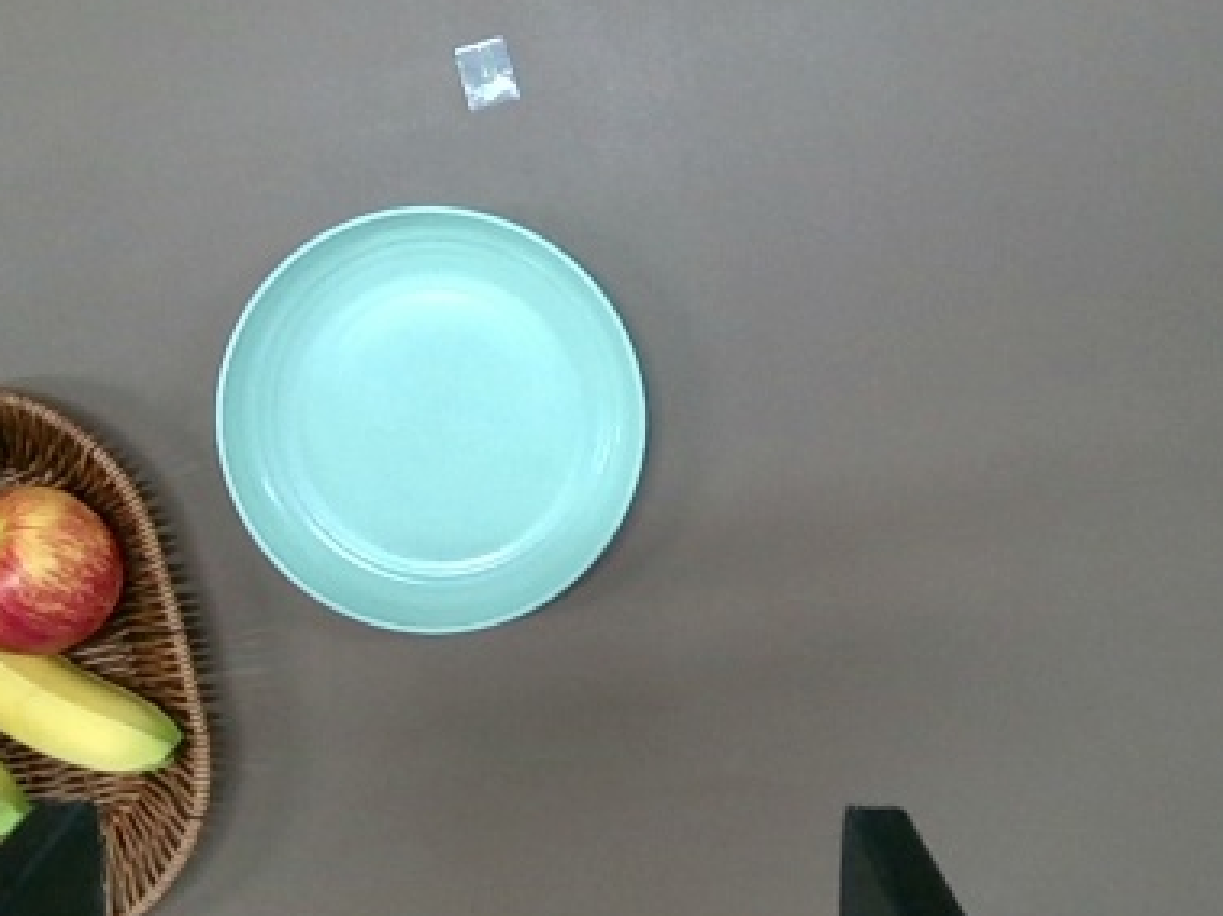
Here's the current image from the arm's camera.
Q1. Which is physically smaller: the red-yellow apple at <33, 569>, or the pale mint-green plate at <427, 395>?
A1. red-yellow apple

Q2. To get to the woven wicker basket at <33, 443> in this view, which way must the pale mint-green plate at <427, 395> slide, left or right?
A2. left

Q3. Left or right: which way does the pale mint-green plate at <427, 395> travel to reach the red-yellow apple at <33, 569> in this shot?
A3. left

